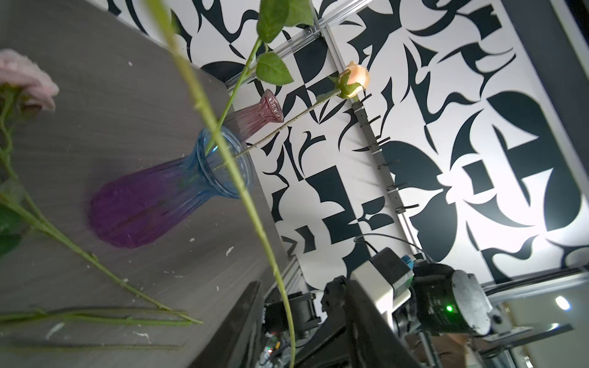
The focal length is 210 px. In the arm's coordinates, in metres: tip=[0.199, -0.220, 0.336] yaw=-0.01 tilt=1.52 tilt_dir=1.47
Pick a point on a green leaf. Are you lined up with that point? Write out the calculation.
Green leaf: pixel (273, 73)
Where the gripper would land if lowered straight down: below the image
Offset right in the image ~ -0.066 m
Offset up in the image ~ 0.201 m
Image right, in the arm's axes = (cos(yaw), sin(yaw)) = (cos(-0.01), sin(-0.01)) = (1.000, -0.010)
Image up, in the arm's axes = (-sin(yaw), cos(yaw)) = (0.010, 1.000)
Move = offset right * image right + offset up * image up = -0.066 * (1.000, -0.010) + 0.201 * (0.010, 1.000) = (-0.064, 0.202) m
New position = tip + move = (0.199, -0.220) + (-0.064, 0.202) = (0.135, -0.018) m
Distance to move = sqrt((-0.064)**2 + 0.202**2) = 0.212 m
Lined up (within 0.02 m)? 0.212 >= 0.02, so no
